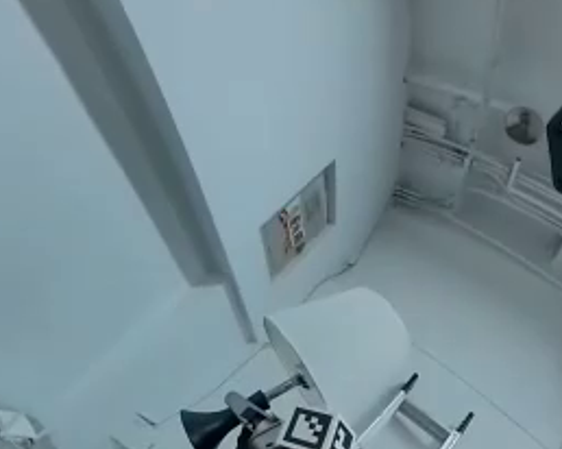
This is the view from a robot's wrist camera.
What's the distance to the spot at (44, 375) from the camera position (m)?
0.927
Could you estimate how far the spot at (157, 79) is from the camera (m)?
0.820
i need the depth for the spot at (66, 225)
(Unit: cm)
86.1
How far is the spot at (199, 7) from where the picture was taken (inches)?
33.4
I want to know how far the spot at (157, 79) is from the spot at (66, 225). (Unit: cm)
49.8
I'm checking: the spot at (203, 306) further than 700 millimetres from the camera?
Yep.
